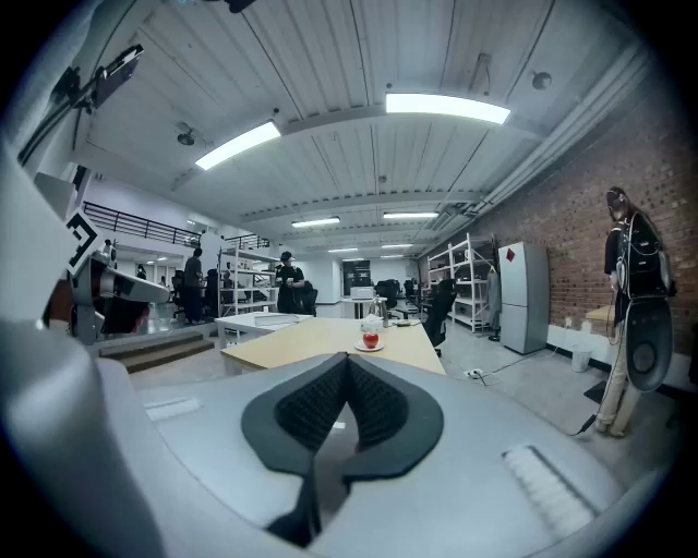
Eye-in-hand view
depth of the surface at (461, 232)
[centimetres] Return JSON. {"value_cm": 403}
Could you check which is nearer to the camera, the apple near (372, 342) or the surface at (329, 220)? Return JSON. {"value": "apple near (372, 342)"}
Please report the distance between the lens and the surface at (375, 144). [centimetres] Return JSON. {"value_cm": 185}
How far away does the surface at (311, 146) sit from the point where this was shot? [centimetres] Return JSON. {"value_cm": 185}
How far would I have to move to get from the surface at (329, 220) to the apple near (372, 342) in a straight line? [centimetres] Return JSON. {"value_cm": 323}
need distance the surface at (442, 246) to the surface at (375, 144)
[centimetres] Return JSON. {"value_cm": 417}
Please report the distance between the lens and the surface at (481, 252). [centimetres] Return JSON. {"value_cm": 318}
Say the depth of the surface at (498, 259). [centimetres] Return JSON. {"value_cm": 237}
